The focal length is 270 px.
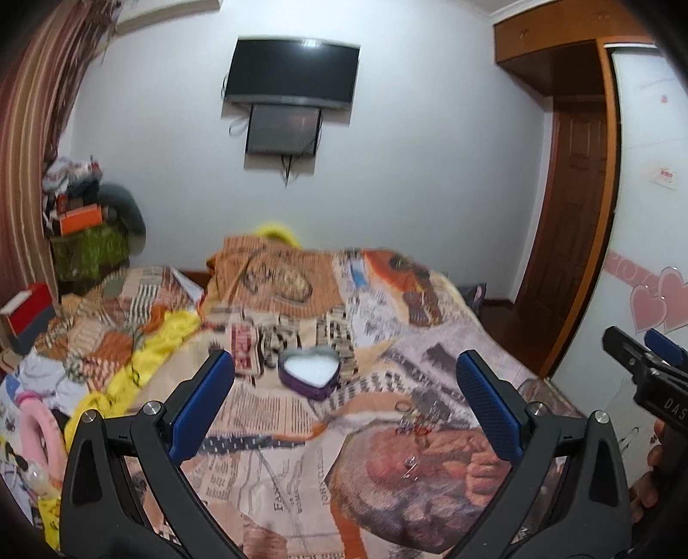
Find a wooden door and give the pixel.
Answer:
[572, 223]

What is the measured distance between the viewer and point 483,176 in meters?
1.619

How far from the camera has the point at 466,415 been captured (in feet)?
0.907

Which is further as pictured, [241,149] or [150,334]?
[241,149]

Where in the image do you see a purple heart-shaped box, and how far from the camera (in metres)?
[310, 373], 0.384 metres

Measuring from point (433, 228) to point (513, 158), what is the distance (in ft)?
3.077

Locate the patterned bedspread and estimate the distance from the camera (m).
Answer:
(274,413), 0.313 m

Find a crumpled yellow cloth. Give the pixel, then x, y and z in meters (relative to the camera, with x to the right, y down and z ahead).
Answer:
(142, 356), at (-0.399, 0.155, 0.389)

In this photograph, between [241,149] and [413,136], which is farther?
[413,136]

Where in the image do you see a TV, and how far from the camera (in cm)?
(291,74), 111.6 cm

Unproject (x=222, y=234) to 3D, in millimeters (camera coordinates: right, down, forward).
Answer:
(-742, -256, 1469)

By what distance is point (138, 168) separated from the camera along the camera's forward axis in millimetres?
1167

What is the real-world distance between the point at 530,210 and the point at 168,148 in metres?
2.729

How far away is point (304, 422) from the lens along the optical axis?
30.9 cm

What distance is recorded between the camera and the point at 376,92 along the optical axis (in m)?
1.293

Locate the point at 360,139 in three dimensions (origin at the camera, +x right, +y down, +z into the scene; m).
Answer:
(0.091, -0.805, 1.403)

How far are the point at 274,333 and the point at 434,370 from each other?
0.295 meters

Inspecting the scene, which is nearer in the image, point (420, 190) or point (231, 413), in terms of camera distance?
point (231, 413)

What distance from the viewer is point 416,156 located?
1.495m

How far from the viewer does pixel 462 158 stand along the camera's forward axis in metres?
1.546

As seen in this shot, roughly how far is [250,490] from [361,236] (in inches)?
60.87

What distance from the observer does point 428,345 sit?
0.468 metres
